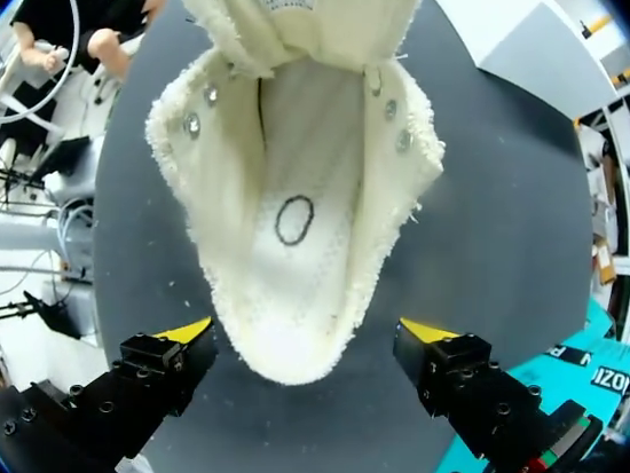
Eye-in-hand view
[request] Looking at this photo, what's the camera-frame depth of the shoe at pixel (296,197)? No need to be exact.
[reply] The shoe at pixel (296,197) sits about 15 centimeters away.
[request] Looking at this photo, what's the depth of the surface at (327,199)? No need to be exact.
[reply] The surface at (327,199) sits about 15 centimeters away.
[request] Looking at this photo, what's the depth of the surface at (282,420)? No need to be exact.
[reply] The surface at (282,420) sits about 15 centimeters away.
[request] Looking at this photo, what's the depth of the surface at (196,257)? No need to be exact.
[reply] The surface at (196,257) sits about 15 centimeters away.
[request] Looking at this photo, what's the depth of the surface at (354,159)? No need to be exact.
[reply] The surface at (354,159) sits about 16 centimeters away.
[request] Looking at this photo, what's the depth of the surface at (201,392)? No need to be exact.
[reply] The surface at (201,392) sits about 15 centimeters away.
